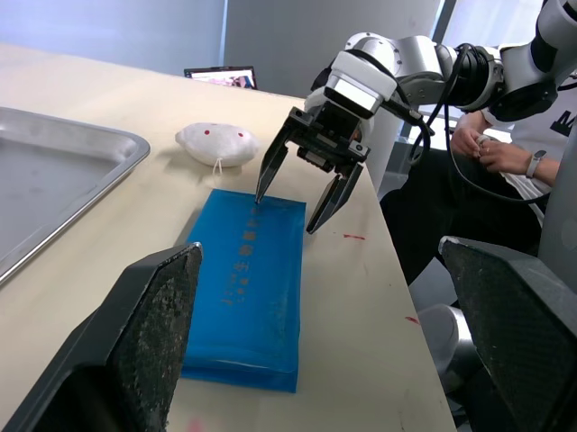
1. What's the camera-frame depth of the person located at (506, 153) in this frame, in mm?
907 mm.
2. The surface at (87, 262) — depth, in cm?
23.5 cm.
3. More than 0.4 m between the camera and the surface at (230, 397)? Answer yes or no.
No.
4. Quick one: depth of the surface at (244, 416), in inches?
6.7 in.
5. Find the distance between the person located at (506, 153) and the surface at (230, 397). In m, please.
0.972 m.
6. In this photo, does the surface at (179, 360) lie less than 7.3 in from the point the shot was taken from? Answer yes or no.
Yes.
